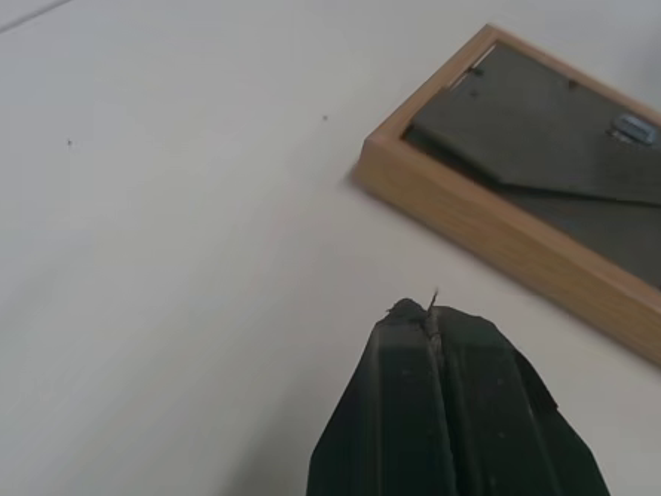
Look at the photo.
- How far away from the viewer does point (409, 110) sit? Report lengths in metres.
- 0.232 m
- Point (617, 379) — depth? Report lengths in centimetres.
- 20.3 cm
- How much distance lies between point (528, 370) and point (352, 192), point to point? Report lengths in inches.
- 6.9 in
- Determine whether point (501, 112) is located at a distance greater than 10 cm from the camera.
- yes
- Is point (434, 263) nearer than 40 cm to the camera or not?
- yes
